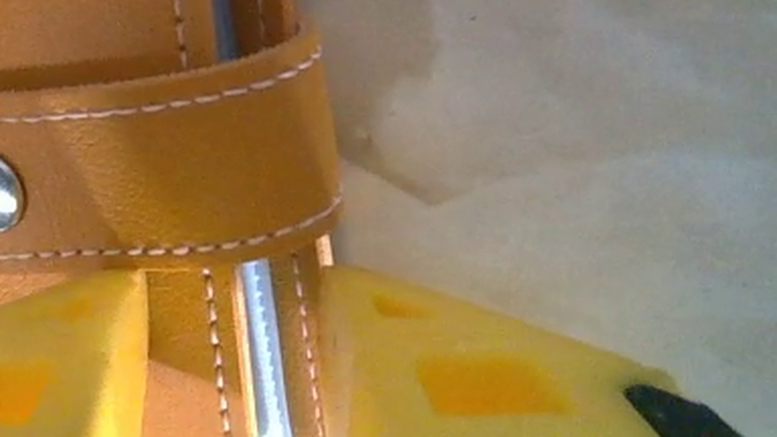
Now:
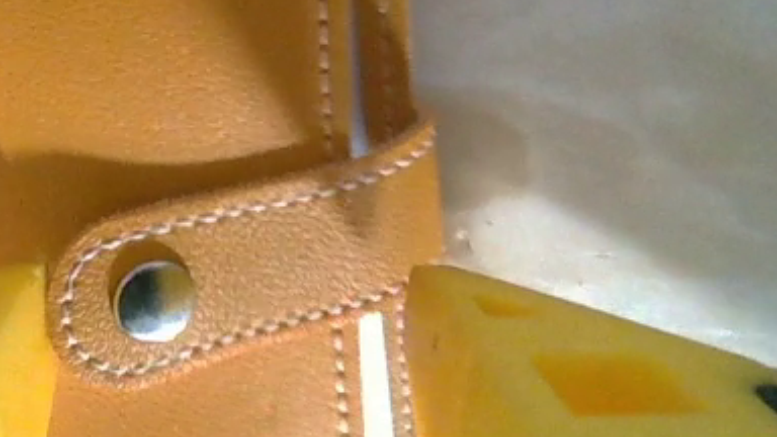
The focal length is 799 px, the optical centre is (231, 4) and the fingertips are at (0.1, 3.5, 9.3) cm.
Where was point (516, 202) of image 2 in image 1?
[423, 83]
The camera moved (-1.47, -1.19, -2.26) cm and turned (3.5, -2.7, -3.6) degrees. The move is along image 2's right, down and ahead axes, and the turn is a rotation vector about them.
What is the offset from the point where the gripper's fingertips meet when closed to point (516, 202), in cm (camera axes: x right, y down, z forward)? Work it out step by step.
Match in image 1: (423, 83)
Lens distortion: small
Without the rotation = (423, 83) rotated by (-3.5, 2.7, 3.6) degrees = (458, 147)
Disparity in x = 458 - 516 = -58 px
Pixels from centre = 458 - 231 = 227 px
Depth = (focal length × move right - pixels from centre × move ahead) / disparity = (799 × (-1.47) - 227 × (-2.26)) / (-58) = (-1174.53 - (-513.02)) / (-58) = -661.51 / (-58) = 11.4 cm
Right of the camera = (x - centre x) × depth / focal length = (516 - 231) × 11.4 / 799 = 4.1 cm
Down from the camera = (y - centre y) × depth / focal length = (202 - 4) × 11.4 / 799 = 2.8 cm
From the fingertips = (right, down, depth) - fingertips = (4.1, 2.8, 11.4) - (0.1, 3.5, 9.3) = (4.0, -0.7, 2.1) cm
Between the fingers? no
